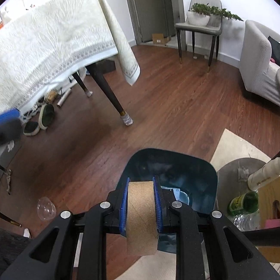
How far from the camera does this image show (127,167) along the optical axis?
31.4cm

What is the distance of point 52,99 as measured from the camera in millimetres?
1151

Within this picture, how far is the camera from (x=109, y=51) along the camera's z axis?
1.141 feet

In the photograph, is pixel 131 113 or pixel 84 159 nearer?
pixel 84 159

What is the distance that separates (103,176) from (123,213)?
22.71 inches

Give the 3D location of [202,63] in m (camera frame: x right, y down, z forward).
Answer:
(0.659, -0.830, 1.131)

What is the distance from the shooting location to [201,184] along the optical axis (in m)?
0.351

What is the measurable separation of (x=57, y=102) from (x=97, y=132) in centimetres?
65.6

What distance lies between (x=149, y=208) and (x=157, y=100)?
83.6 cm

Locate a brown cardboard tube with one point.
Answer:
(141, 215)

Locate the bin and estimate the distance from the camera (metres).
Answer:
(184, 168), 0.359 metres

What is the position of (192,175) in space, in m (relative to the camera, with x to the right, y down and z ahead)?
(0.161, 0.107, 0.370)

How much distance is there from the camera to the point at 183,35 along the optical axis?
1226 mm

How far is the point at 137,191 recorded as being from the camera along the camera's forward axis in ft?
0.324

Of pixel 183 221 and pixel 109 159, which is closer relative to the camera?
pixel 183 221

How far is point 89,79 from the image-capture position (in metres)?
1.249

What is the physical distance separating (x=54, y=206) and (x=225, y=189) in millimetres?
804

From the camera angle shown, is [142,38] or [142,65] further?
[142,38]

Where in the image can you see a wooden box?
[274,198]

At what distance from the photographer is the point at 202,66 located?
108.0 cm
